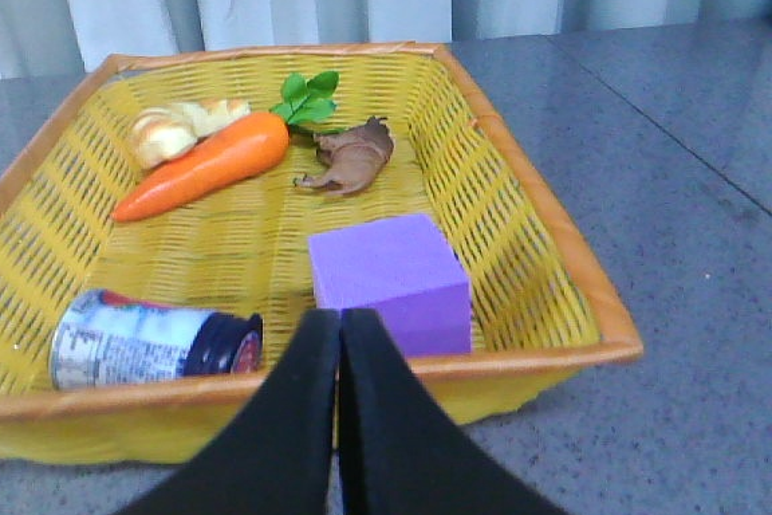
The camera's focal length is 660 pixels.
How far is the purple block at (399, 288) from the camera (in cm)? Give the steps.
True span ≈ 6.5 cm
Endpoints: (316, 298), (467, 280)
Apparent span = √((467 - 316)² + (298 - 280)²) = 152 px
Distance = focal length × true span / apparent span = 660 × 6.5 / 152 = 28.2 cm
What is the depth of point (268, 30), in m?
0.717
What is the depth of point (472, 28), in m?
0.754
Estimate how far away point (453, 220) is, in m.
0.401
